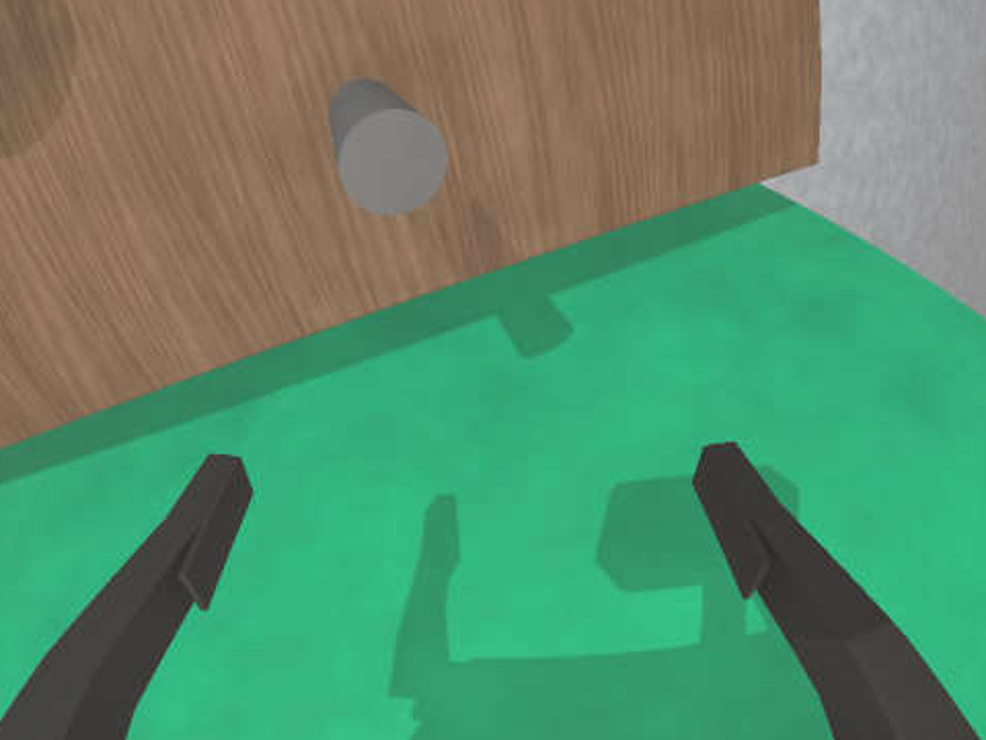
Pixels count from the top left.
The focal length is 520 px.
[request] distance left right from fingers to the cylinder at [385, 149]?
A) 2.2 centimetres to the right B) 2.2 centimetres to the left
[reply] B
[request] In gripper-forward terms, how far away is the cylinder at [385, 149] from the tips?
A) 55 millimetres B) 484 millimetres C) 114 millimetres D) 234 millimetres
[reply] A
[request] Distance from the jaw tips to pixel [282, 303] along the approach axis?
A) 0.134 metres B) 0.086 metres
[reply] A
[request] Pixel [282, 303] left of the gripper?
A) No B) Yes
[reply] B
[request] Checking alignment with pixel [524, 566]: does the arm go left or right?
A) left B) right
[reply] B
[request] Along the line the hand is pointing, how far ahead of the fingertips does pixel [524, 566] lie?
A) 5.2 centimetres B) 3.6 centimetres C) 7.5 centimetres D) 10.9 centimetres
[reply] B
